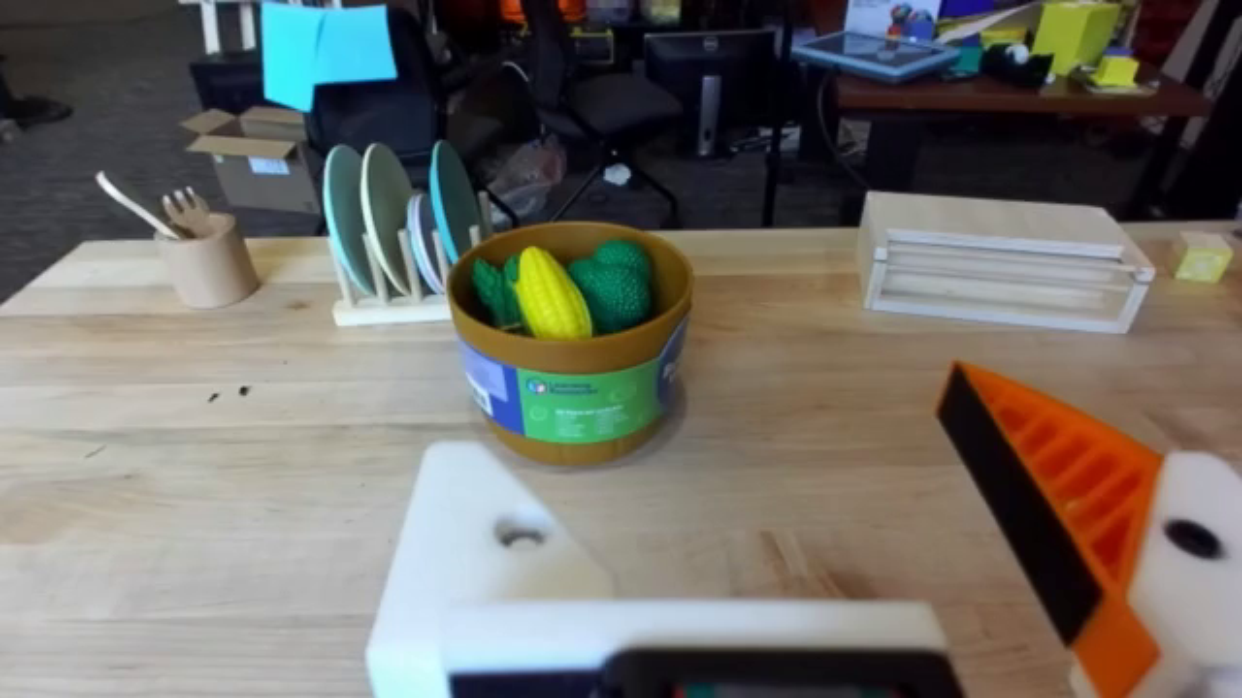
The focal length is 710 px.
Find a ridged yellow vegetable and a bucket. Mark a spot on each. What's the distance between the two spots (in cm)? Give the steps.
Ridged yellow vegetable: pixel (550, 297), depth ~ 38.1 cm
Bucket: pixel (571, 396), depth ~ 36.9 cm
Gap in the image plane ~ 5.4 cm
Depth gap = 38.1 - 36.9 = 1.2 cm
Total distance = sqrt(gap in the image plane**2 + depth gap**2) = sqrt(5.4**2 + 1.2**2) = 5.5 cm
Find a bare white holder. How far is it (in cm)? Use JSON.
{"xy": [381, 309], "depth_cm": 53.8}
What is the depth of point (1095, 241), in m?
0.522
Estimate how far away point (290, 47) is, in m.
1.678
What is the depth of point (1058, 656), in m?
0.313
